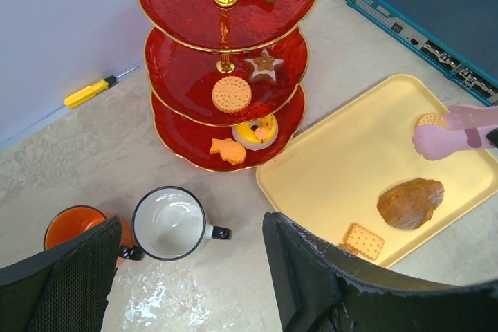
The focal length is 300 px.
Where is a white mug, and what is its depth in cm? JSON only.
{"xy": [172, 226], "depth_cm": 44.4}
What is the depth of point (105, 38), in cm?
46.4
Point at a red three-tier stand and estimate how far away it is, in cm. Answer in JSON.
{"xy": [209, 34], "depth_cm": 25.7}
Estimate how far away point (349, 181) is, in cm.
44.0
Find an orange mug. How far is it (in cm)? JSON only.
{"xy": [79, 218], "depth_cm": 39.2}
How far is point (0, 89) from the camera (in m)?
0.44
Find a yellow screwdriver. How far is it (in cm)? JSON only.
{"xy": [84, 95], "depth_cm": 51.5}
